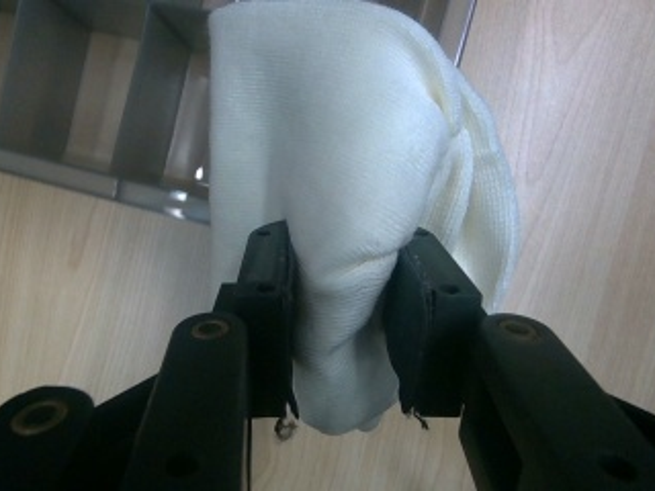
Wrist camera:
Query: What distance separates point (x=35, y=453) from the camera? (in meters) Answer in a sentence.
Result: The depth of point (x=35, y=453) is 0.049 m.
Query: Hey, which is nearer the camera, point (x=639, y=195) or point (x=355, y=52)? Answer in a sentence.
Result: Weighing point (x=639, y=195) against point (x=355, y=52) for camera distance, the nearer is point (x=355, y=52).
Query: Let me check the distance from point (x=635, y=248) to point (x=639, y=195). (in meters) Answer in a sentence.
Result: Measured in 3D, the distance from point (x=635, y=248) to point (x=639, y=195) is 0.026 m.
